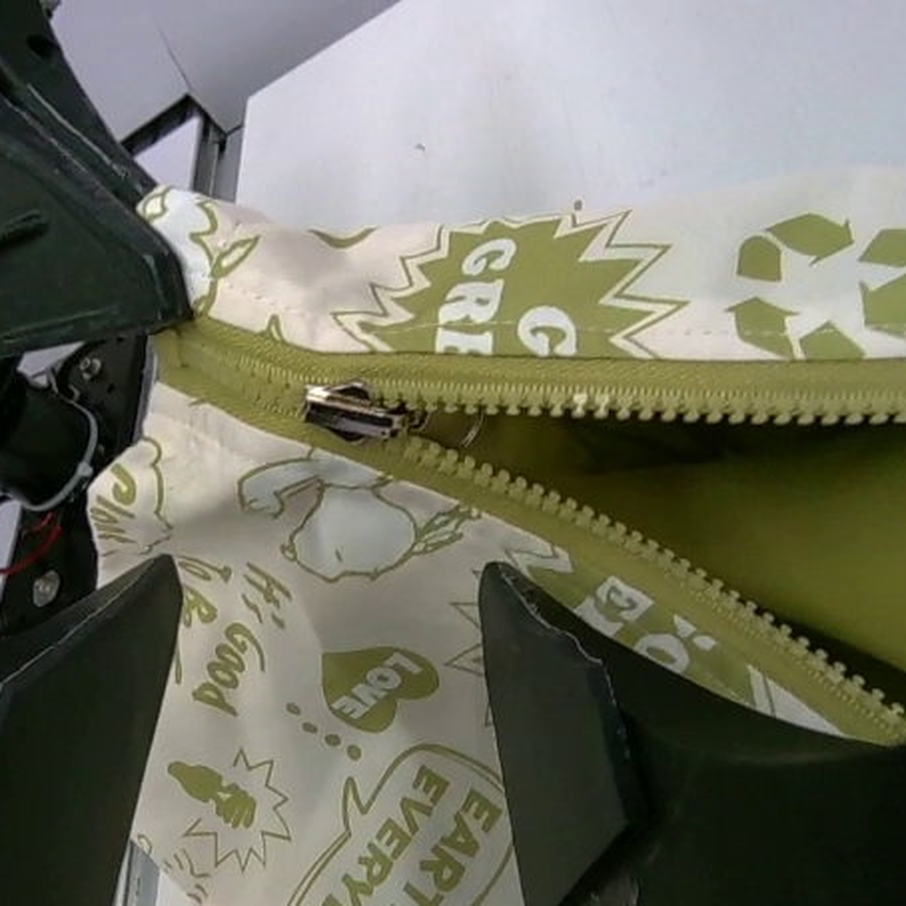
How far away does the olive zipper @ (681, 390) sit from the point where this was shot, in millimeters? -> ~124 millimeters
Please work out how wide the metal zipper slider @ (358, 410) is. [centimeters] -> ~1.0 centimeters
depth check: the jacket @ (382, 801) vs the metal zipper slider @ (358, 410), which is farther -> The jacket
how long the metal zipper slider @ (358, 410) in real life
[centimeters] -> ~1.9 centimeters
